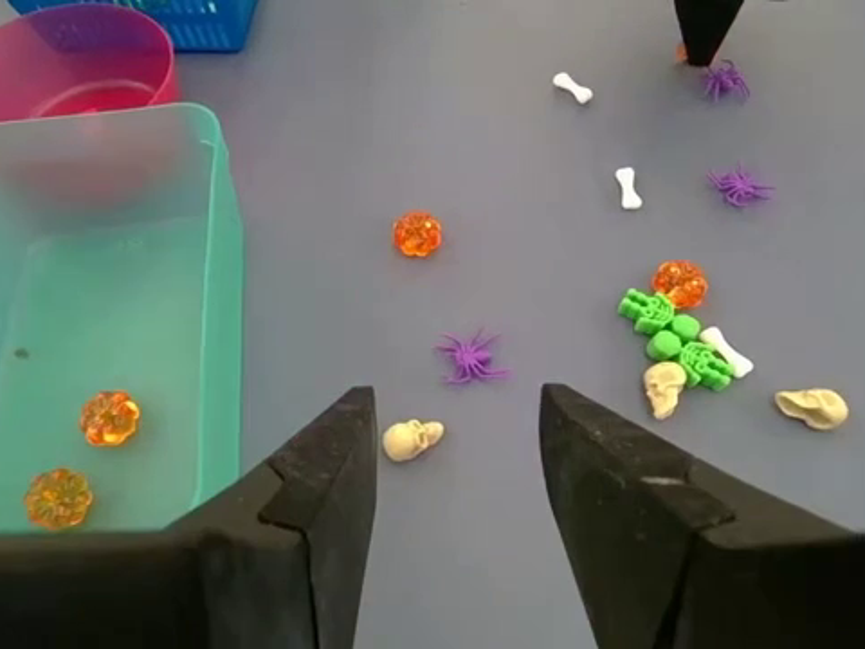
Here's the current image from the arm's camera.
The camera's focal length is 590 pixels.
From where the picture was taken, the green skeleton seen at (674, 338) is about 25.3 cm away.
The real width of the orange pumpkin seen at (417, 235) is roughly 2.4 cm.
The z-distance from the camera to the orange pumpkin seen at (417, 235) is 29.0 cm.
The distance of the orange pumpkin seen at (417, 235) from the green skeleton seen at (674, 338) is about 12.7 cm.
